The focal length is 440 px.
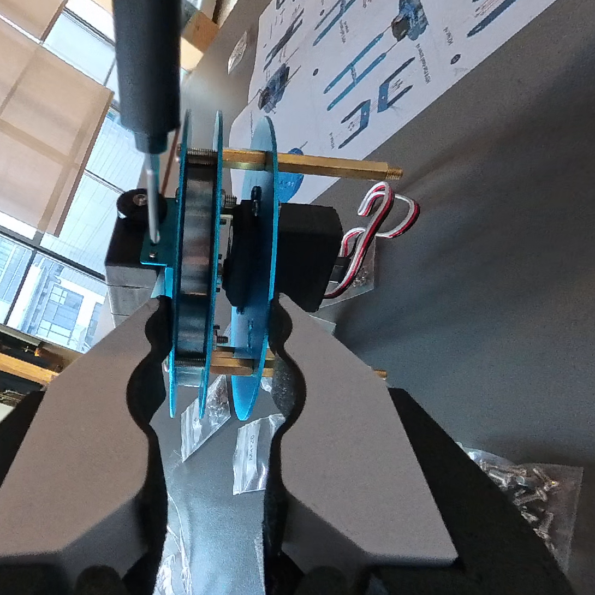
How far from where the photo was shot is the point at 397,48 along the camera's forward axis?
0.982ft

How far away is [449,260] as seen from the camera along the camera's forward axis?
0.202m

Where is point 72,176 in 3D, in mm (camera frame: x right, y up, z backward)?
(-2258, 1202, -4202)

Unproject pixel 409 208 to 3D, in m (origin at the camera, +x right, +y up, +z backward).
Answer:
(0.051, 0.041, -0.230)

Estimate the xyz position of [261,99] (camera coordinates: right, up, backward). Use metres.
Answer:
(-0.037, 0.176, -0.417)

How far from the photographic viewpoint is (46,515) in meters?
0.060

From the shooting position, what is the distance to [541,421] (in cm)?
14.7

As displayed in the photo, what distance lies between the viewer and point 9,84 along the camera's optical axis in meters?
4.142

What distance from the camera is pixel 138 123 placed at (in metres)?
0.116

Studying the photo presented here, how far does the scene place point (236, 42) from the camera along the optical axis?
661 millimetres

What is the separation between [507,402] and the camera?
15.7 centimetres

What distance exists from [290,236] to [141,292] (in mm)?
60

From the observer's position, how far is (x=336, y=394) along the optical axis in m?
0.093
